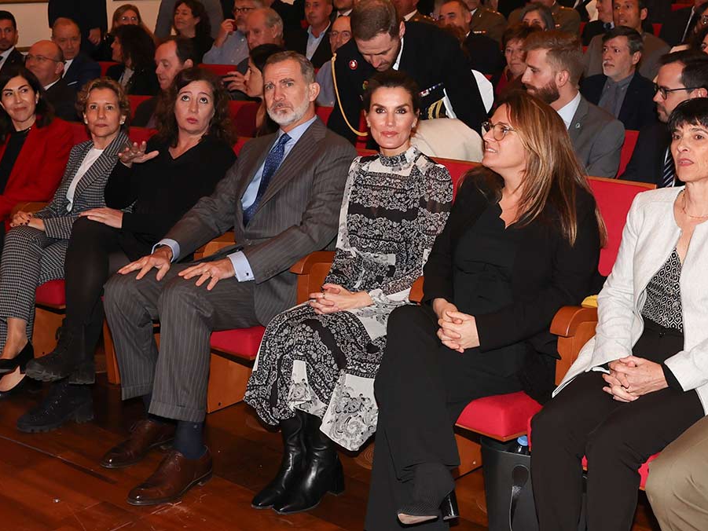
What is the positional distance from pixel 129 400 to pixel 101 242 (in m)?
0.61

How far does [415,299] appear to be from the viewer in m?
2.82

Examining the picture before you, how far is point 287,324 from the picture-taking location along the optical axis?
9.13ft

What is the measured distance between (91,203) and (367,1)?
4.38ft

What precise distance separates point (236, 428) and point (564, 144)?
5.08ft

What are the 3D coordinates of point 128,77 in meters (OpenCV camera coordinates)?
(-1.48, -1.23, 6.31)

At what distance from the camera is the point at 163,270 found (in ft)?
10.5

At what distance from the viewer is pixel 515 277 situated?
2629mm

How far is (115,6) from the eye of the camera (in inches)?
336

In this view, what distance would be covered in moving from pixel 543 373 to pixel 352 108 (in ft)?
5.56

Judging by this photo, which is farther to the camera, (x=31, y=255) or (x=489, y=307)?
(x=31, y=255)

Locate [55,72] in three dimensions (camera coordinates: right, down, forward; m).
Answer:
(-1.83, -1.18, 5.90)

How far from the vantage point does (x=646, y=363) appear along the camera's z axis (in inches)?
90.3

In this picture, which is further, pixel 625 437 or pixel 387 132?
pixel 387 132

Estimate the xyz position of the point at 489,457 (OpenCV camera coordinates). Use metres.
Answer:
(0.36, 0.51, 2.57)

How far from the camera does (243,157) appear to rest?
136 inches

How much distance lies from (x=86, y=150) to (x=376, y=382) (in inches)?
77.5

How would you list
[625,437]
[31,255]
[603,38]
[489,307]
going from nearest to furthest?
[625,437] < [489,307] < [31,255] < [603,38]

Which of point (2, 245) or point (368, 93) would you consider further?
point (2, 245)

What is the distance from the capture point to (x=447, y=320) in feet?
8.47

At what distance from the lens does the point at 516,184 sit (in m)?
2.70

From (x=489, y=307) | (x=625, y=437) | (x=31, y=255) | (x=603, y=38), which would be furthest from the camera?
(x=603, y=38)

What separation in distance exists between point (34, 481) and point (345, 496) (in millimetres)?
973
